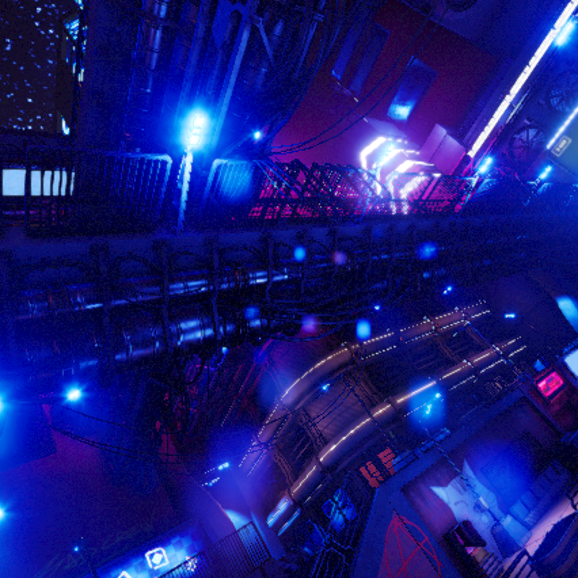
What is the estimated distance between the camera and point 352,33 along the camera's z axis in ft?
208

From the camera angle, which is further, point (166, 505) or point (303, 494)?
point (303, 494)

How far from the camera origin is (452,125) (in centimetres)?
5276

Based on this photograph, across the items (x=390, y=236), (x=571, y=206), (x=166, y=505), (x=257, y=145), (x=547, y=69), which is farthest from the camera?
(x=547, y=69)

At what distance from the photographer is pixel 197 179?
1377 cm

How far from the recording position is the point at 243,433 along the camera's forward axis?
120ft

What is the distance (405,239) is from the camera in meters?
19.8

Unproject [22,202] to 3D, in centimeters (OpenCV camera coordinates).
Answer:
(-645, -211, 1126)

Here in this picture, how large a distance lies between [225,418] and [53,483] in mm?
13490

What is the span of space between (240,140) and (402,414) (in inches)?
802

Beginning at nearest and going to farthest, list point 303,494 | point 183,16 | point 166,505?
point 183,16 < point 166,505 < point 303,494

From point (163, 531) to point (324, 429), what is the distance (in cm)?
1081

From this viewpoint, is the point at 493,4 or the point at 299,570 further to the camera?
the point at 493,4

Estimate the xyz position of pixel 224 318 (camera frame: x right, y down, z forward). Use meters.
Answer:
(-1.89, 0.89, 13.48)

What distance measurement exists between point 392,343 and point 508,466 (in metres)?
13.5

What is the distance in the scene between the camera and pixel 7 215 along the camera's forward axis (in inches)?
1517

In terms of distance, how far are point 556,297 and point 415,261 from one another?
21.5 m

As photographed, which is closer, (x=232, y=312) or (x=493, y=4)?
(x=232, y=312)

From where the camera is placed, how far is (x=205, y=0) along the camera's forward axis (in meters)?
12.1

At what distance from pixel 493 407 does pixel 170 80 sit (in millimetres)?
21105

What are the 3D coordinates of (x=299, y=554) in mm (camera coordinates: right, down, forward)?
(587, 12706, 20910)

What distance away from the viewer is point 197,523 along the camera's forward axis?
25663mm

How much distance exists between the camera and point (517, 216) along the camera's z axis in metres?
25.8
